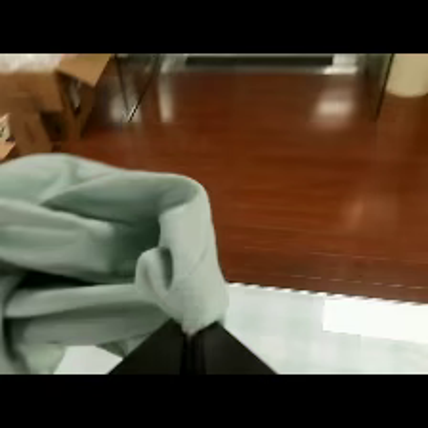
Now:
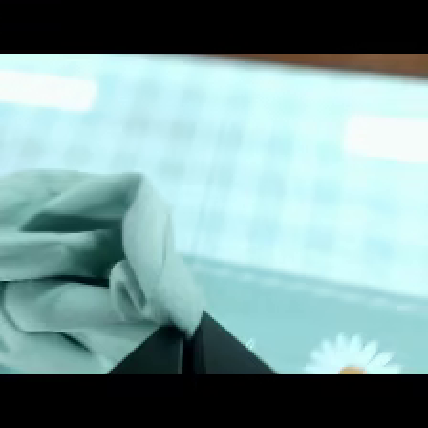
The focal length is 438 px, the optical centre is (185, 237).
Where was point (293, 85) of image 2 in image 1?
[256, 300]
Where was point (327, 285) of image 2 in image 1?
out of view
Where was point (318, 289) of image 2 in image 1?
out of view
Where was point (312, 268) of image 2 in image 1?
out of view
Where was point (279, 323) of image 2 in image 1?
out of view
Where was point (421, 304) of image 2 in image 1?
out of view
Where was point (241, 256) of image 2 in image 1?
out of view
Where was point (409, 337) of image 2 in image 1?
out of view
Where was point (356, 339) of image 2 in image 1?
out of view
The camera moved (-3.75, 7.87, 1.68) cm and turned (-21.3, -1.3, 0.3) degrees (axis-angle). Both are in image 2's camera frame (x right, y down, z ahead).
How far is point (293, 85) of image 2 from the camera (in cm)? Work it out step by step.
Match in image 1: (256, 300)
Lens distortion: small
Without the rotation = (256, 300) rotated by (21.3, 1.3, -0.3) degrees = (268, 134)
Parallax in y = 134 − 85 = 49 px
Pixels from centre = 134 − 237 = -103 px
Depth = (focal length × move down − pixels from centre × move ahead) / parallax = (438 × 7.87 − (-103) × 1.68) / 49 = (3447.06 − (-173.04)) / 49 = 3620.1 / 49 = 73.9 cm
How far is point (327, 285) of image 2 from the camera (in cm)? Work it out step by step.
Match in image 1: out of view, so can't triangulate
Estimated depth ≈ 58.3 cm
